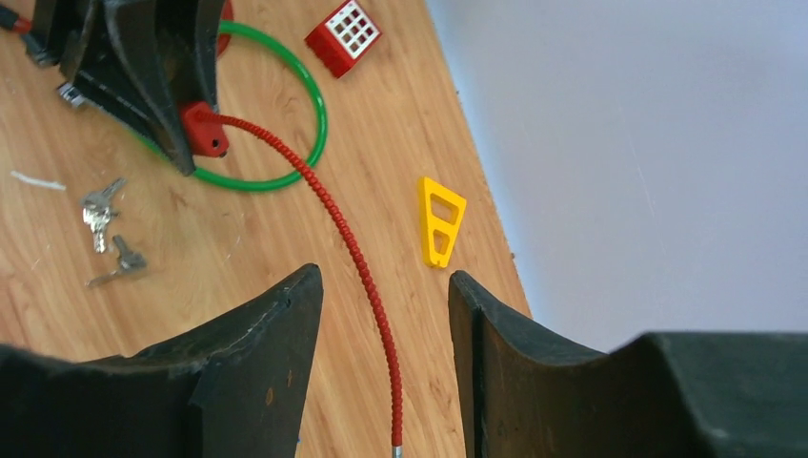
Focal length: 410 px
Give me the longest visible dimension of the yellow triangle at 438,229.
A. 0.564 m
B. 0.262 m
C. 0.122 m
C
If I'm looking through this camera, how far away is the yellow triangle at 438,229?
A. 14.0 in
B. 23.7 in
B
